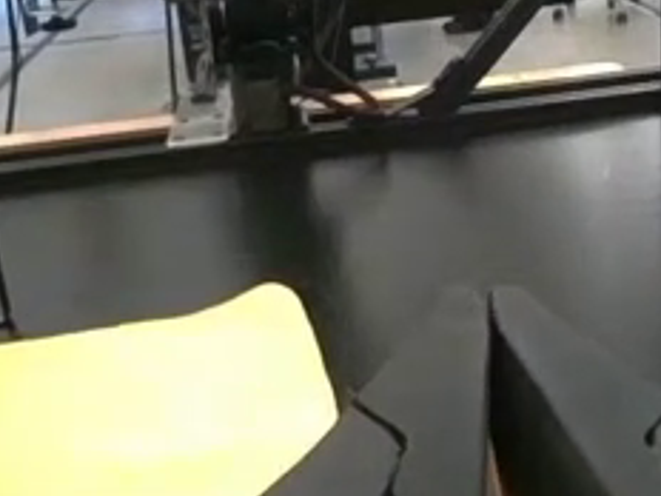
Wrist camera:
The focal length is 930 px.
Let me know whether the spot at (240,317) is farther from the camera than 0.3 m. yes
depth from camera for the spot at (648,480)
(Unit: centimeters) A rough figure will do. 6 cm
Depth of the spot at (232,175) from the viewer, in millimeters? 711 mm
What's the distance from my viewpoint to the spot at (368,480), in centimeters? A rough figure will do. 6 cm
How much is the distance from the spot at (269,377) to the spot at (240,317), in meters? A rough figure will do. 0.06 m
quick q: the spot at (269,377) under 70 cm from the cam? yes
